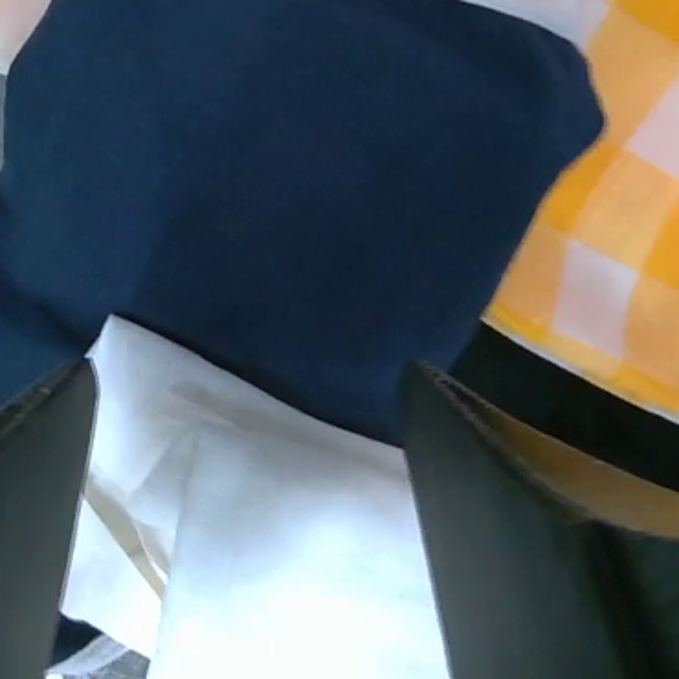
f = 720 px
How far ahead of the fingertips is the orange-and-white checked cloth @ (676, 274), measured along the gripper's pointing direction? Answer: roughly 1.9 inches
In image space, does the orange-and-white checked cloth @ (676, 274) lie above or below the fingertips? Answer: above
